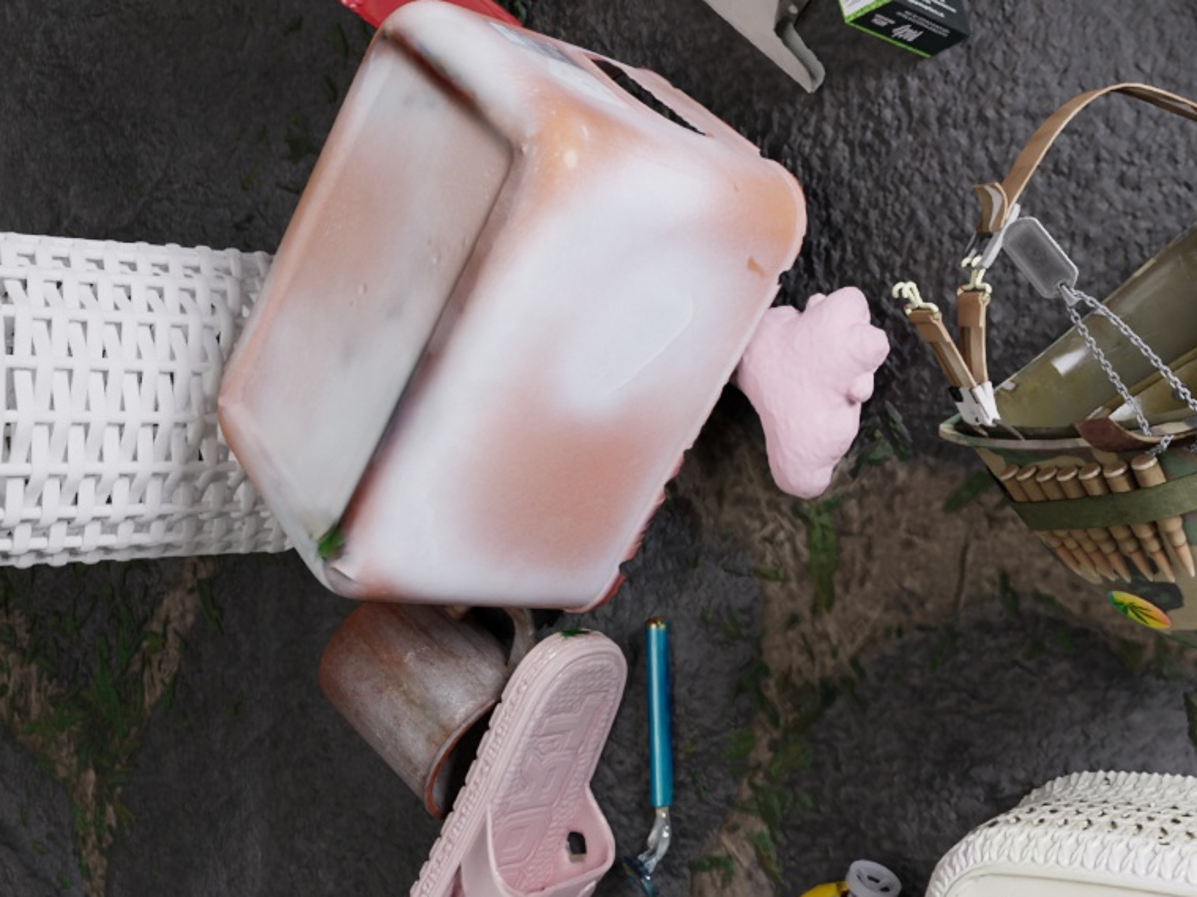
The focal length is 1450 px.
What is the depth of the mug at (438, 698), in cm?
80.0
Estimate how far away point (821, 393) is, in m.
0.672
